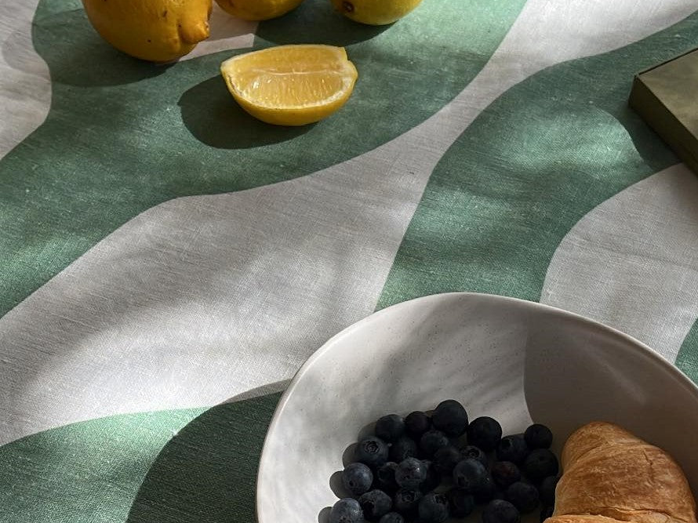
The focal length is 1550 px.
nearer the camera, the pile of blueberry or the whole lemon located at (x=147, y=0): The pile of blueberry.
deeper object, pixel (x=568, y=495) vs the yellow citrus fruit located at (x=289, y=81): The yellow citrus fruit located at (x=289, y=81).
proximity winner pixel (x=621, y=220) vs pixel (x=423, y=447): Pixel (x=423, y=447).
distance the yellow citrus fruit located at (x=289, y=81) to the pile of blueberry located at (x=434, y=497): 26.3 cm.
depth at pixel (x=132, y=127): 81.7 cm.
